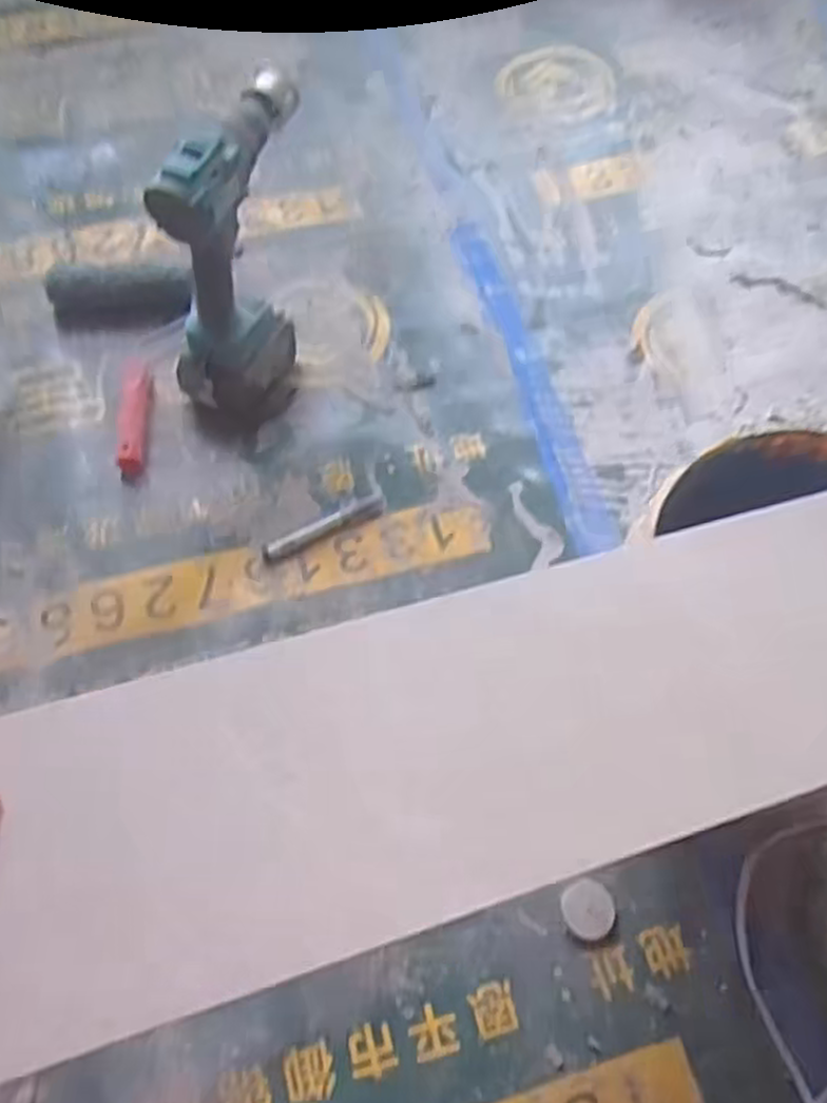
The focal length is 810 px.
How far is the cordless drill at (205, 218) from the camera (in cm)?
78.0
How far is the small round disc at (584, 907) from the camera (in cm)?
63.3
